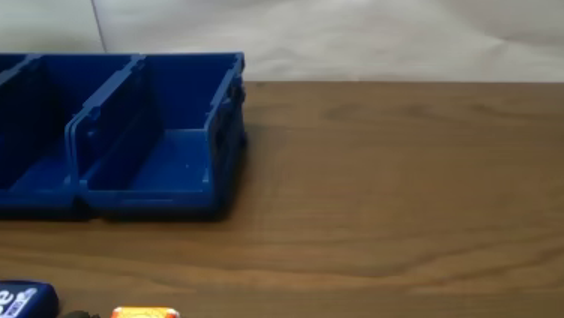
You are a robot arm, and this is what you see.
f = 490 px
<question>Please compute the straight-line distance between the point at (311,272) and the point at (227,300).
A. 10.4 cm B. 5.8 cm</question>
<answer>B</answer>
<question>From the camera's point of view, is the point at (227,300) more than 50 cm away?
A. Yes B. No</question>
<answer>B</answer>
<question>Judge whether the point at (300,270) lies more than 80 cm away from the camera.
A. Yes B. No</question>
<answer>B</answer>
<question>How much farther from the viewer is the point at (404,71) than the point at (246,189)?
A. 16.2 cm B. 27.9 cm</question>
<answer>A</answer>
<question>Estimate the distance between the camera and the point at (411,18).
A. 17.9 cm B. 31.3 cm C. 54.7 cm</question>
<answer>C</answer>
